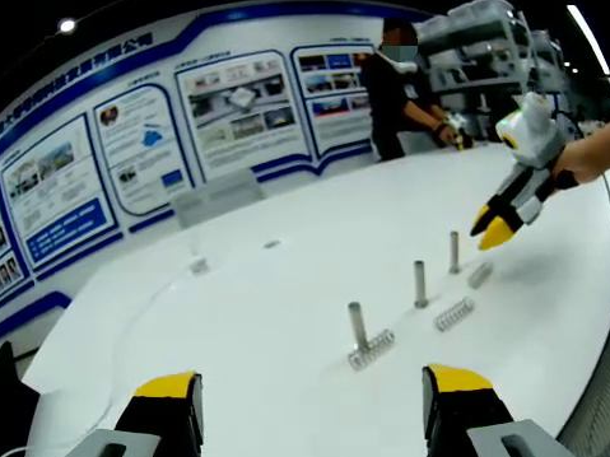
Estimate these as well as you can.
**Question:** What is the direct line distance between pixel (x=474, y=368) and pixel (x=372, y=210)? Report lengths in millimeters. Reply in plain English.
**Answer:** Close to 507 mm.

**Question:** Say the depth of pixel (x=290, y=246). Report lengths in millimeters. Reply in plain English.
**Answer:** I'd estimate 575 mm.

**Question:** What's the camera depth reading for pixel (x=474, y=368)? Report lengths in millimeters. Reply in plain English.
**Answer:** Roughly 184 mm.

**Question:** Estimate how far pixel (x=290, y=246) lies from pixel (x=335, y=196) in the physical scene. Report lengths in millimeters. Reply in plain English.
**Answer:** Around 372 mm.

**Question:** What is the direct line distance between pixel (x=238, y=218) and pixel (x=87, y=219)? Report lengths in millimeters. Reply in plain English.
**Answer:** Best guess: 1808 mm.

**Question:** Is pixel (x=361, y=332) less than 500 mm away from where the picture was taken? True or false?
**Answer:** True.

